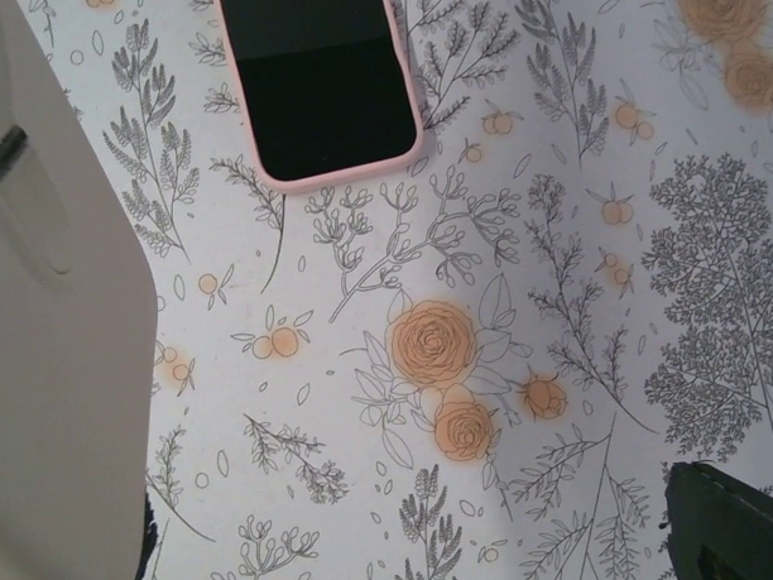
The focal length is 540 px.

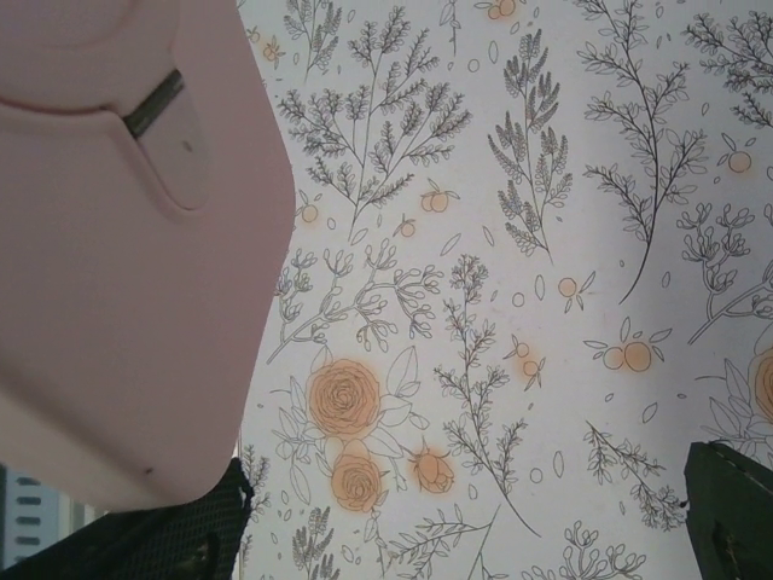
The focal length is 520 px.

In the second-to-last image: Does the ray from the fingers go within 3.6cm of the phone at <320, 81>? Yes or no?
No.

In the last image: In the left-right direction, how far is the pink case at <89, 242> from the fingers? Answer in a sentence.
For the fingers to line up with the pink case at <89, 242>, the hand should shift 4.3cm to the left.

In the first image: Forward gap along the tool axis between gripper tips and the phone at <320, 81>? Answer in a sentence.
The gripper's remaining advance to be level with the phone at <320, 81> is 18.1cm.

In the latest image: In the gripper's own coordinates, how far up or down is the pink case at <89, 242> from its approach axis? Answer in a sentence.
In the wrist camera image, the vertical offset of the pink case at <89, 242> from the gripper's pointing line is 5.2cm up.

